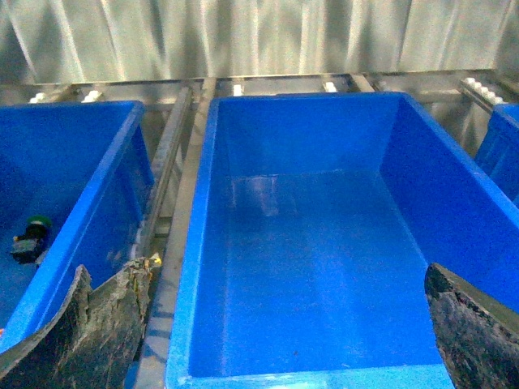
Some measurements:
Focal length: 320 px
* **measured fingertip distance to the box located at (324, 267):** 43 cm
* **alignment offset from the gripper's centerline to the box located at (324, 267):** 9 cm to the right and 28 cm down
